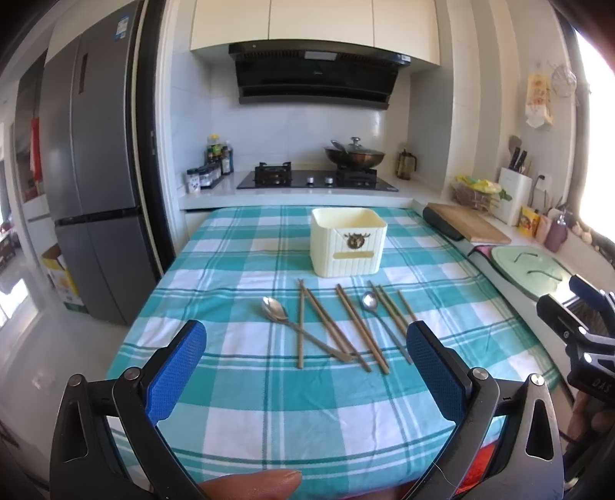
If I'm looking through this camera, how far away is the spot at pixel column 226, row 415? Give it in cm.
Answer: 25.3
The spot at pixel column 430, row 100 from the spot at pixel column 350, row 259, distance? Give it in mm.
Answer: 1150
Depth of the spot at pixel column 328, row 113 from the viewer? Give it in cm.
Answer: 125.9
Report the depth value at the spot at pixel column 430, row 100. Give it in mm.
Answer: 983
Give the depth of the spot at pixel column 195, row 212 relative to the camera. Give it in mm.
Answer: 944
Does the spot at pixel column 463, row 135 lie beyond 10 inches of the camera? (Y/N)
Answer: Y.
